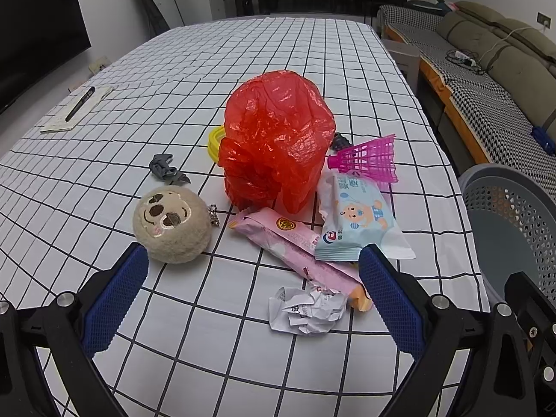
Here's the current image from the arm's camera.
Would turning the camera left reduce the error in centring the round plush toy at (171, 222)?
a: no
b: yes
b: yes
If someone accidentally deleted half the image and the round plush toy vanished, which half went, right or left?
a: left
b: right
a: left
